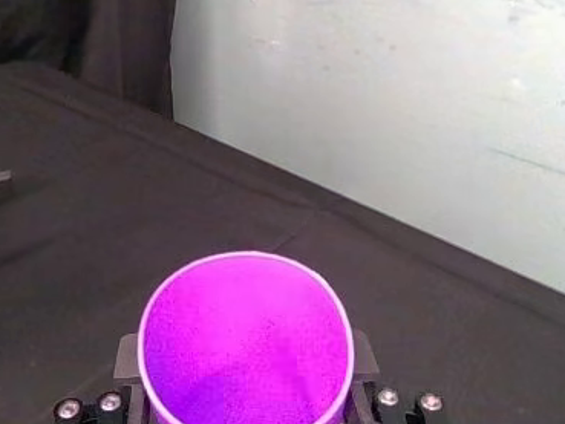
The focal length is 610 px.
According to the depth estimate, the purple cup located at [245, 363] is 20 centimeters from the camera.
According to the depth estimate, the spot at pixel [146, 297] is 45 centimeters from the camera.
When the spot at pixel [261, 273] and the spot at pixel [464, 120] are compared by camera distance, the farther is the spot at pixel [464, 120].
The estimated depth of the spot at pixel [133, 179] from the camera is 58 centimeters.
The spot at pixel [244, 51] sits 95 centimeters from the camera.
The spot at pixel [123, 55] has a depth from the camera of 89 centimeters.
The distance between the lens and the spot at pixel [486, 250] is 81 centimeters.
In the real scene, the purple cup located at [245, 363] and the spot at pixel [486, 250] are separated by 67 centimeters, point to point.
